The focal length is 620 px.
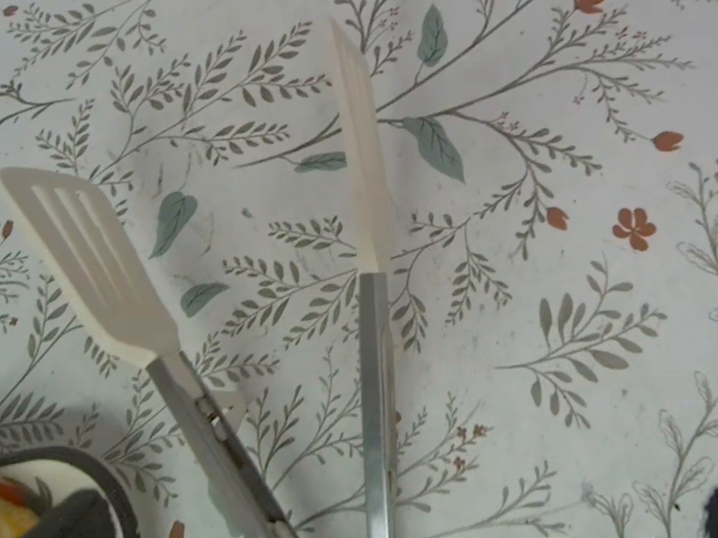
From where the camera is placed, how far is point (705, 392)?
230mm

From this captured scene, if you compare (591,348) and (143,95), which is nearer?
(591,348)

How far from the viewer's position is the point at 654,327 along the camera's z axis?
0.239 meters

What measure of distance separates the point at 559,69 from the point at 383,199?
0.100m

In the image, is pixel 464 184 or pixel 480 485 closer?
pixel 480 485

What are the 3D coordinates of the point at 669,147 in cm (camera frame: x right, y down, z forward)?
(13.4, -4.9, 24.9)

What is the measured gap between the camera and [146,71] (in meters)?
0.326

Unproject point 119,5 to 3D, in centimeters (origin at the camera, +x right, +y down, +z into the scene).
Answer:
(-13.2, -14.0, 34.0)

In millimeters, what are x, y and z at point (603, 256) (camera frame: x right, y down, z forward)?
(102, -6, 249)

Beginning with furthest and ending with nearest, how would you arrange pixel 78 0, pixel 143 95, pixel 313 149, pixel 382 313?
1. pixel 78 0
2. pixel 143 95
3. pixel 313 149
4. pixel 382 313

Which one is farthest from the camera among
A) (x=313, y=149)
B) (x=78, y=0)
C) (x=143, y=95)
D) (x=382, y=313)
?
(x=78, y=0)

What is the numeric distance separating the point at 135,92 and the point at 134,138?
2.5cm

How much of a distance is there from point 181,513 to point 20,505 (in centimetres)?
6.7

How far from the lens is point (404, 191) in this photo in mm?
276

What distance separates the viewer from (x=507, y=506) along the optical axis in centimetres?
24.2

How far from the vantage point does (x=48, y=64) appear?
343mm

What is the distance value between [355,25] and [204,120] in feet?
0.290

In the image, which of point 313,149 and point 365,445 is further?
point 313,149

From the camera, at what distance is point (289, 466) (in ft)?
0.873

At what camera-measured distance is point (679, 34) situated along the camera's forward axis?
0.842 ft

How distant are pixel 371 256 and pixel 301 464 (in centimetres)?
8.5

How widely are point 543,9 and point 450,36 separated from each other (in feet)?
0.152

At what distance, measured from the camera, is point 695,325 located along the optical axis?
23.5cm
